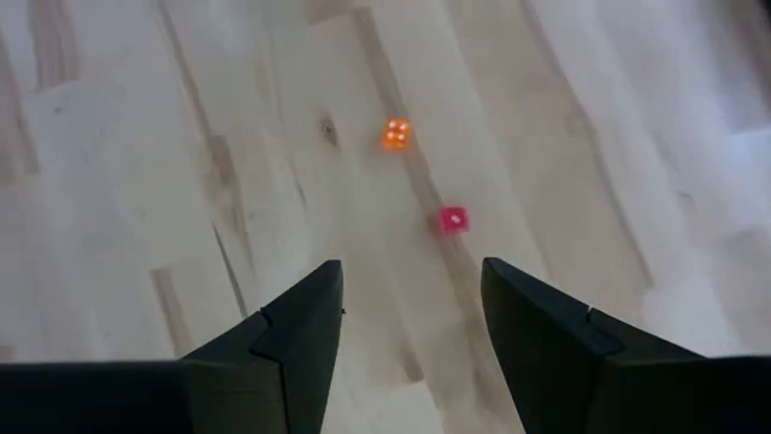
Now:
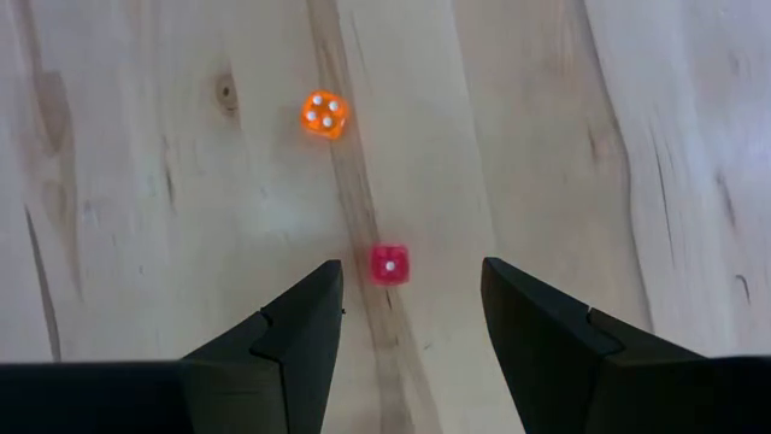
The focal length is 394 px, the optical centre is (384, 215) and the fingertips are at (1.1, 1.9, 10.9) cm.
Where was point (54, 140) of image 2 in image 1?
[224, 178]
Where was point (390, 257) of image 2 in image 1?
[455, 213]
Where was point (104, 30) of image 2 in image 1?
[246, 103]
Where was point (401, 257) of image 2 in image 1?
[461, 214]
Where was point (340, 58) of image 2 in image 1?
[396, 96]
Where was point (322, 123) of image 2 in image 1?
[397, 139]
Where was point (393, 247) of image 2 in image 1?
[453, 208]
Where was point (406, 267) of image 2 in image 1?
[466, 220]
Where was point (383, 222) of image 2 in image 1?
[444, 194]
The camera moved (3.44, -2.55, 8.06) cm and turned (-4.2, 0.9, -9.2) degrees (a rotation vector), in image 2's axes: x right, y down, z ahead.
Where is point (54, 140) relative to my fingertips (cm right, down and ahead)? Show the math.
Same point in image 1: (224, 178)
Lens distortion: small
With the camera's turn undone = (224, 178) rotated by (4.2, -0.9, 9.2) degrees = (225, 122)
Parallax in x = 225 - 54 = 171 px
Pixels from centre = 225 - 384 = -159 px
Depth = (focal length * move right - pixels from centre * move ahead) / parallax = (394 * 3.44 - (-159) * 8.06) / 171 = (1355.36 - (-1281.54)) / 171 = 2636.9 / 171 = 15.4 cm
Right of the camera ≈ -13.1 cm
Down from the camera ≈ -3.0 cm
Offset = (right, down, depth) - fingertips = (-13.1, -3.0, 15.4) - (1.1, 1.9, 10.9) = (-14.2, -4.9, 4.5) cm
Is that point where the fingertips would close? no
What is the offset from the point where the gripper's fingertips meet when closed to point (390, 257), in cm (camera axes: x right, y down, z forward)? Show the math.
Same point in image 1: (455, 213)
Lens distortion: small
With the camera's turn undone = (455, 213) rotated by (4.2, -0.9, 9.2) degrees = (451, 195)
Parallax in y = 195 - 257 = -62 px
Pixels from centre = 195 - 215 = -20 px
Depth = (focal length * move down - pixels from centre * move ahead) / parallax = (394 * (-2.55) - (-20) * 8.06) / (-62) = (-1004.7 - (-161.2)) / (-62) = -843.5 / (-62) = 13.6 cm
Right of the camera = (x - centre x) * depth / focal length = (390 - 384) * 13.6 / 394 = 0.2 cm
Down from the camera = (y - centre y) * depth / focal length = (257 - 215) * 13.6 / 394 = 1.4 cm
Offset = (right, down, depth) - fingertips = (0.2, 1.4, 13.6) - (1.1, 1.9, 10.9) = (-0.9, -0.5, 2.7) cm
Is that point where the fingertips would close? no
